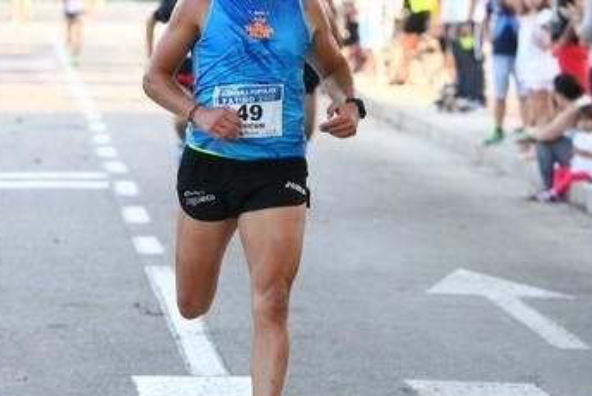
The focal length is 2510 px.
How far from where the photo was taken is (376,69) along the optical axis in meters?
38.0

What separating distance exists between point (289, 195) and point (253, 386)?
0.66 m

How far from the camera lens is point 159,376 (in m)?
10.7

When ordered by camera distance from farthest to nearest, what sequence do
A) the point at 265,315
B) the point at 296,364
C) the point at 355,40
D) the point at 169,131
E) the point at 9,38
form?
the point at 9,38 > the point at 355,40 > the point at 169,131 > the point at 296,364 > the point at 265,315

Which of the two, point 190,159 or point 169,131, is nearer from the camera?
point 190,159

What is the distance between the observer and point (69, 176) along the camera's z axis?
20.8m

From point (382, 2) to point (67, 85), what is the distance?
15.7 ft

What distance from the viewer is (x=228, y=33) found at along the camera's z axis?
8.54 m

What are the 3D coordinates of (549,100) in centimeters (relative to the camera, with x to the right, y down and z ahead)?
(229, -88, 2267)

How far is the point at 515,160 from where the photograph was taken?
22.3m

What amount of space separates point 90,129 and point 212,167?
18080mm

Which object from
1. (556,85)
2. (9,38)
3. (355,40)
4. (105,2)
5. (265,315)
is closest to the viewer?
(265,315)

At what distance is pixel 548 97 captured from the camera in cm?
2267

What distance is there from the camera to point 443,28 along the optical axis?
29529mm

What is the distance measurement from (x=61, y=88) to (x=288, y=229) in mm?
26423

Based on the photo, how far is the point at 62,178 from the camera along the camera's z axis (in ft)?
67.7

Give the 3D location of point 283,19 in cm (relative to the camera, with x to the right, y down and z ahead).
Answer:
(-4, -61, 858)

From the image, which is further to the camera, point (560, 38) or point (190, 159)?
point (560, 38)

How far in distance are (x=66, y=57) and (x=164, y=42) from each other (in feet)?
119

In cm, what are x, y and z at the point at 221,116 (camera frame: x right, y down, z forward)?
(-25, -27, 836)

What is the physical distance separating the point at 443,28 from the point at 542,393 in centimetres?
1931

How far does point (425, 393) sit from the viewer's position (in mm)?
10334

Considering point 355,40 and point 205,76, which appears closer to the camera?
point 205,76
